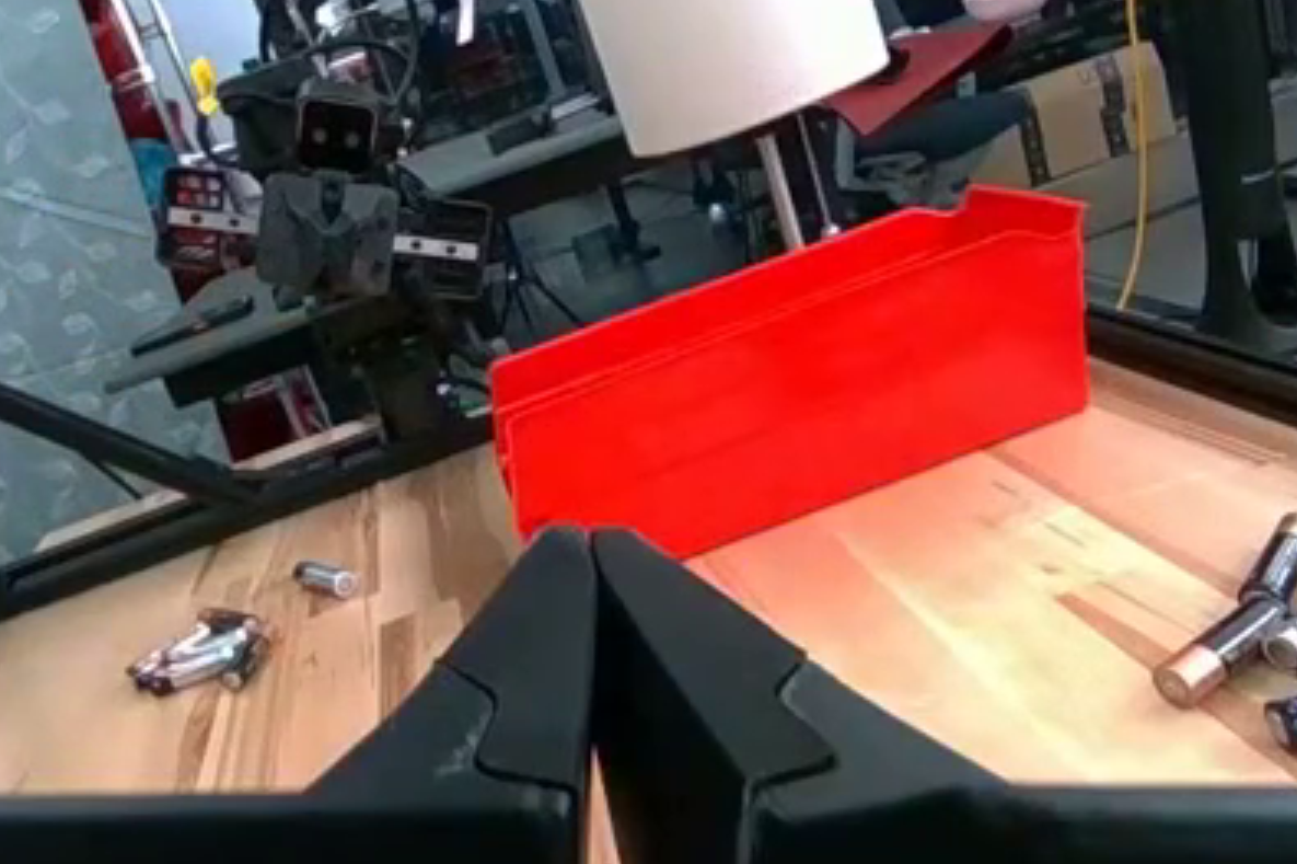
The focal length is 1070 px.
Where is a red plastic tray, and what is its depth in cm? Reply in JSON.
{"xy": [878, 353], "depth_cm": 49.2}
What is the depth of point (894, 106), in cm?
224.6
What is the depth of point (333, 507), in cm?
75.8
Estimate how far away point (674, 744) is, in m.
0.07
